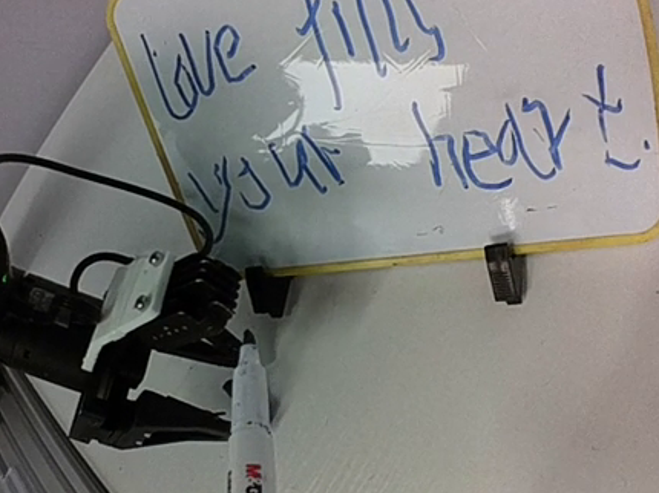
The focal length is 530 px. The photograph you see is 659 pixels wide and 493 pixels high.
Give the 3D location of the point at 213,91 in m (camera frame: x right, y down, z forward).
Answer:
(-0.066, -0.092, 0.297)

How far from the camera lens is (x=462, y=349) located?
294 millimetres

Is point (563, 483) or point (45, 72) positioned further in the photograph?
point (45, 72)

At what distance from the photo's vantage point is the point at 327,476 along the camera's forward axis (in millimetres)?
297

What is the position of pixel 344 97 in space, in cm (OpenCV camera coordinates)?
(0.9, -7.9, 27.3)

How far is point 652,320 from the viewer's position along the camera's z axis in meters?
0.249

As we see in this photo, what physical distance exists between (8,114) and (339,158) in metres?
0.594

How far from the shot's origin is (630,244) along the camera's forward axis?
25.5cm

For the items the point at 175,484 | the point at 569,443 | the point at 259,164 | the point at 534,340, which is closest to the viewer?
the point at 569,443

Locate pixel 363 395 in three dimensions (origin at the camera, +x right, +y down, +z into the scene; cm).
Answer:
(2.2, 8.9, 31.0)

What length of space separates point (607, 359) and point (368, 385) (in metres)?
0.141

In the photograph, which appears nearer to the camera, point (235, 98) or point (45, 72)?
point (235, 98)

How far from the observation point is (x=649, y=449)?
224mm

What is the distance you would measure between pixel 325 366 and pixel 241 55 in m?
0.195

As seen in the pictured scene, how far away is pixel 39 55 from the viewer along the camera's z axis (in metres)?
0.646

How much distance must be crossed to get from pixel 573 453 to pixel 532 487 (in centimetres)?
2.8

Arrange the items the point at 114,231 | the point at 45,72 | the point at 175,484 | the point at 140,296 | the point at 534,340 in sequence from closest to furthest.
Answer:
the point at 140,296, the point at 534,340, the point at 175,484, the point at 114,231, the point at 45,72

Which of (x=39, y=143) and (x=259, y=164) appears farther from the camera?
(x=39, y=143)

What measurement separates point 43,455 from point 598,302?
460mm

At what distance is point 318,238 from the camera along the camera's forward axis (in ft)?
1.054

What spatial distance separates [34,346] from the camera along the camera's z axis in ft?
0.803

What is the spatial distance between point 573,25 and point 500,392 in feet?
0.626

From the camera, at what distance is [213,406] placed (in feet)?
1.163
